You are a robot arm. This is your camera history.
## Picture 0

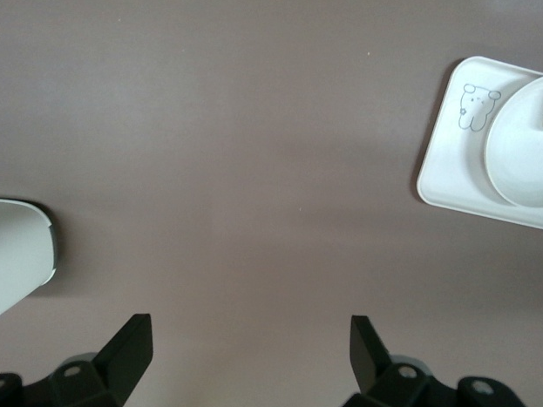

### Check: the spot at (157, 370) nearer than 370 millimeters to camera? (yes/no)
No

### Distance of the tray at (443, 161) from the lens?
519 millimeters

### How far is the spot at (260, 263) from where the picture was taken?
544 millimeters

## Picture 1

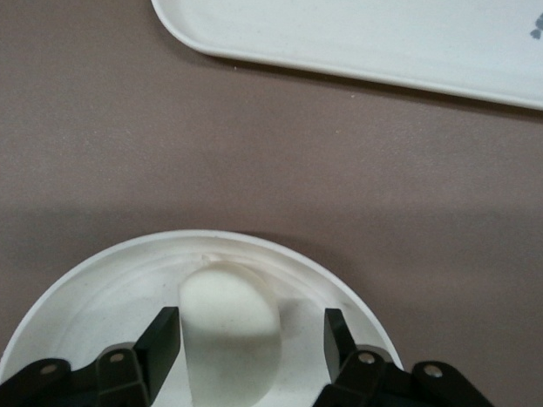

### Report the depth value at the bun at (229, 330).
136 millimeters

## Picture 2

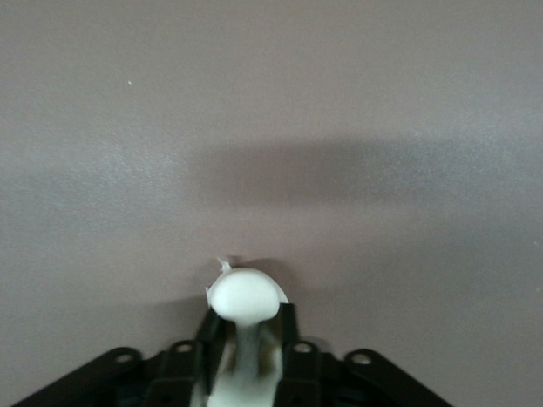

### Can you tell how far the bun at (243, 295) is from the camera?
146 millimeters

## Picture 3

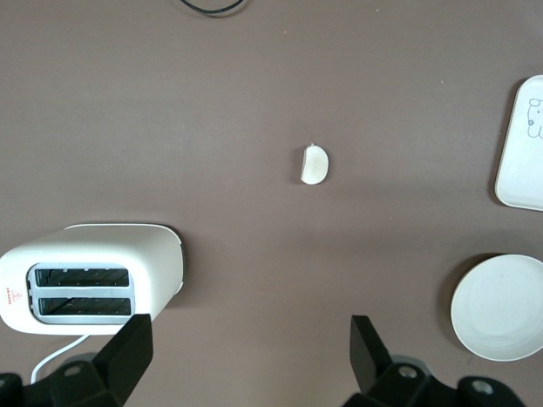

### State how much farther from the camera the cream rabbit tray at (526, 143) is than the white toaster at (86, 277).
89 millimeters

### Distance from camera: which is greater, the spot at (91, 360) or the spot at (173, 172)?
The spot at (173, 172)

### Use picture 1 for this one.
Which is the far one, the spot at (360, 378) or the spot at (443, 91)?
The spot at (443, 91)

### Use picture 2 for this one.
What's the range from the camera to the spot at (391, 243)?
168 millimeters

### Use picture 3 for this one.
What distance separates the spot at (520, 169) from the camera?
583 millimeters

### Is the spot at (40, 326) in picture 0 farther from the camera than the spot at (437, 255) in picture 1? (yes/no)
Yes

